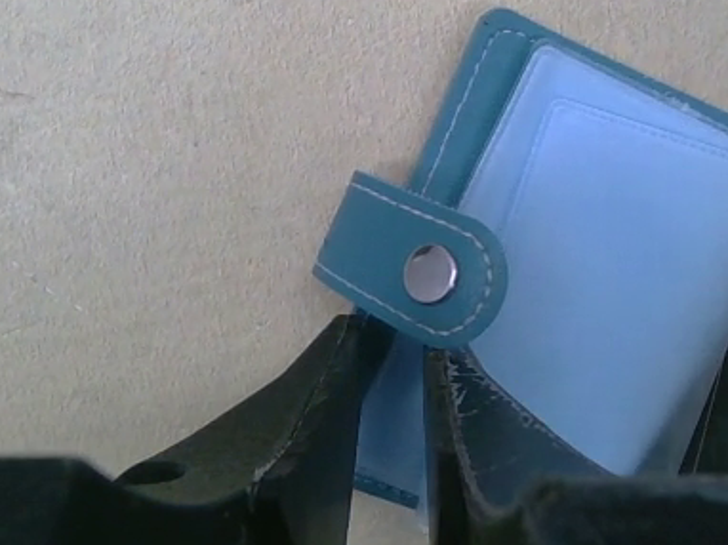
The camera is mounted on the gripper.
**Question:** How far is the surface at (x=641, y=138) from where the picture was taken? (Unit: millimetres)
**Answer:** 140

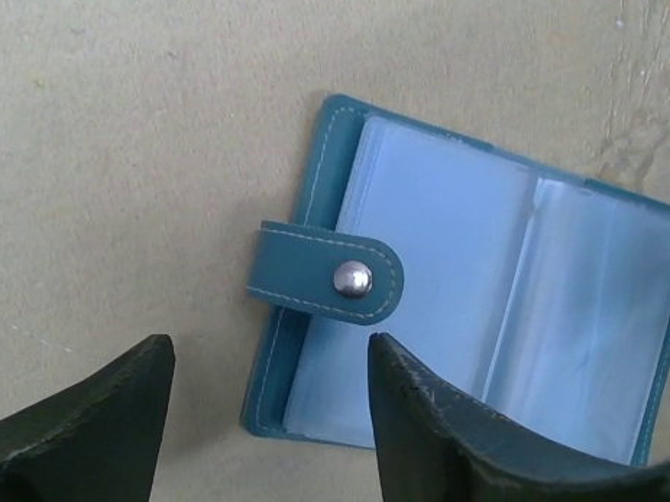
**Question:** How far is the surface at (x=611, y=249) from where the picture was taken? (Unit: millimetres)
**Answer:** 201

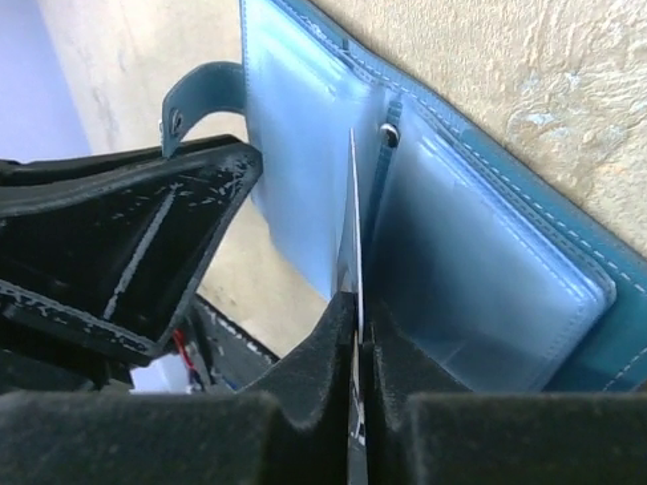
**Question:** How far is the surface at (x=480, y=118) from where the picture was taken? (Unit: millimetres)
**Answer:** 110

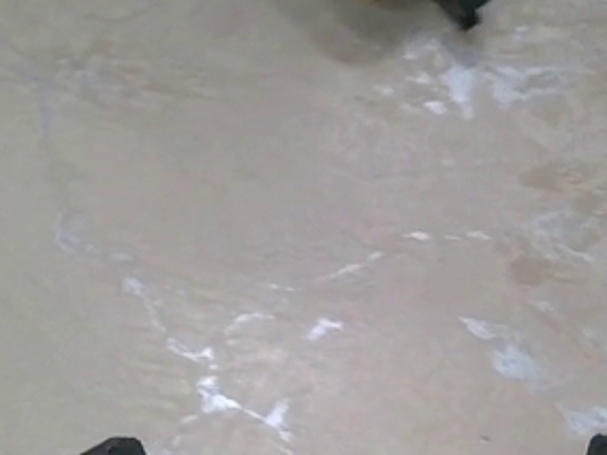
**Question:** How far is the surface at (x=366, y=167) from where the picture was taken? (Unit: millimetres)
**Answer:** 331

